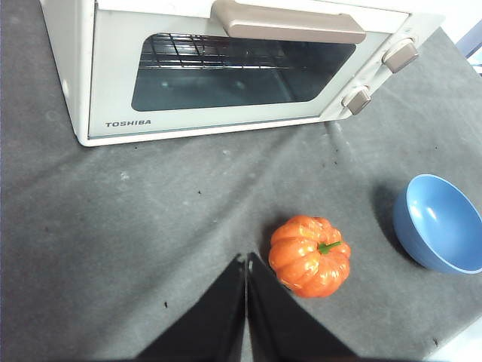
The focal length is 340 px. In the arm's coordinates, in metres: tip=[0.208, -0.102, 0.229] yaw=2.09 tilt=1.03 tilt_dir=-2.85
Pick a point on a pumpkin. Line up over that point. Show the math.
Pumpkin: pixel (310, 253)
Where the gripper would land: (158, 361)
Offset right in the image ≈ 0.125 m
Offset up in the image ≈ 0.092 m
Image right, in the arm's axes = (cos(yaw), sin(yaw)) = (cos(2.09), sin(2.09)) = (-0.496, 0.868)
Image up, in the arm's axes = (-sin(yaw), cos(yaw)) = (-0.868, -0.496)
Move = offset right × image right + offset up × image up = 0.125 × (-0.496, 0.868) + 0.092 × (-0.868, -0.496) = (-0.142, 0.063) m
New position = tip + move = (0.208, -0.102) + (-0.142, 0.063) = (0.066, -0.039) m
Distance to move = √((-0.142)² + 0.063²) = 0.155 m
Already lined up (within 0.02 m)? 0.155 ≥ 0.02, so no
